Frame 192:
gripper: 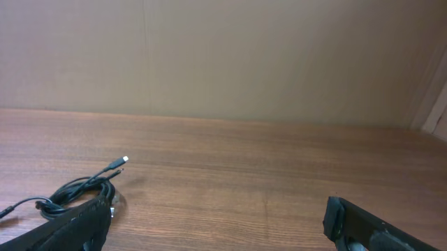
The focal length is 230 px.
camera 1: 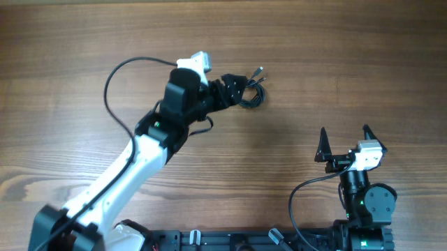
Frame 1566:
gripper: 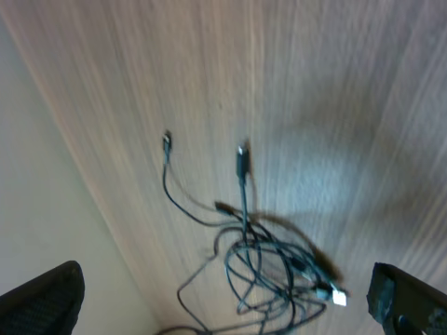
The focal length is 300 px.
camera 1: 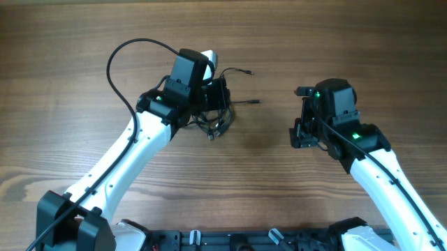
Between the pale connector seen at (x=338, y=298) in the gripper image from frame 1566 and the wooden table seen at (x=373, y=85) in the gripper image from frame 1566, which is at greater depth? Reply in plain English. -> Comparing how far the pale connector seen at (x=338, y=298) in the gripper image from frame 1566 and the wooden table seen at (x=373, y=85) in the gripper image from frame 1566 are from the camera, the farther is the pale connector.
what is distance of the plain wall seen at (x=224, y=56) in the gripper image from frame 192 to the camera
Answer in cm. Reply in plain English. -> Measured from the camera, the plain wall seen at (x=224, y=56) in the gripper image from frame 192 is 58.0cm away.
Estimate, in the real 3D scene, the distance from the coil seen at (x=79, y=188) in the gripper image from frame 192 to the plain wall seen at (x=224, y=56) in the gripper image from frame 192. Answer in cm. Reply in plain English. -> The plain wall seen at (x=224, y=56) in the gripper image from frame 192 lies at a distance from the coil seen at (x=79, y=188) in the gripper image from frame 192 of about 42.4cm.
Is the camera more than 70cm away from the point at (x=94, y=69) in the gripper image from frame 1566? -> No
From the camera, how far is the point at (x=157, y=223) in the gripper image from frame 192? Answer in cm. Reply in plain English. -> Looking through the camera, the point at (x=157, y=223) in the gripper image from frame 192 is about 30.9cm away.
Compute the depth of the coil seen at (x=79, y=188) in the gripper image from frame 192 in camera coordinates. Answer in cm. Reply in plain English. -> The z-distance from the camera to the coil seen at (x=79, y=188) in the gripper image from frame 192 is 34.2cm.
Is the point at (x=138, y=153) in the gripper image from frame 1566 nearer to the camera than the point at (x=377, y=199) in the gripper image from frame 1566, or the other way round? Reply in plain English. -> Between the point at (x=377, y=199) in the gripper image from frame 1566 and the point at (x=138, y=153) in the gripper image from frame 1566, the one more in the foreground is the point at (x=377, y=199) in the gripper image from frame 1566.
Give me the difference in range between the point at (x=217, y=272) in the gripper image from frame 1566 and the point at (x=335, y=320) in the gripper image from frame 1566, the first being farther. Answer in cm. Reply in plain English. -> With the point at (x=335, y=320) in the gripper image from frame 1566 set to zero depth, the point at (x=217, y=272) in the gripper image from frame 1566 sits at 12.0cm.
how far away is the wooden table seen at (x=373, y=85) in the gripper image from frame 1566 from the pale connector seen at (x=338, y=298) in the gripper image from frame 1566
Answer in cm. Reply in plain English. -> From the pale connector seen at (x=338, y=298) in the gripper image from frame 1566 to the wooden table seen at (x=373, y=85) in the gripper image from frame 1566 it is 23.4cm.
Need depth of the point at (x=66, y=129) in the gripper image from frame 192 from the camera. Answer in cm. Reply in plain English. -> The depth of the point at (x=66, y=129) in the gripper image from frame 192 is 55.2cm.
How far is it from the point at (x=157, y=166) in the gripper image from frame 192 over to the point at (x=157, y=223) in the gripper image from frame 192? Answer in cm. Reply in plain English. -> Between the point at (x=157, y=166) in the gripper image from frame 192 and the point at (x=157, y=223) in the gripper image from frame 192, the distance is 13.7cm.
